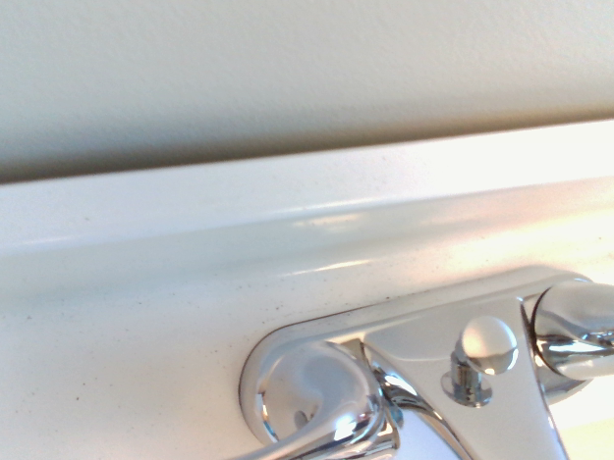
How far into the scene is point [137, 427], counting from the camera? 226 mm
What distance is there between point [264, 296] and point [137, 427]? 68 mm
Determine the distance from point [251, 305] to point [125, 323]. 46 mm
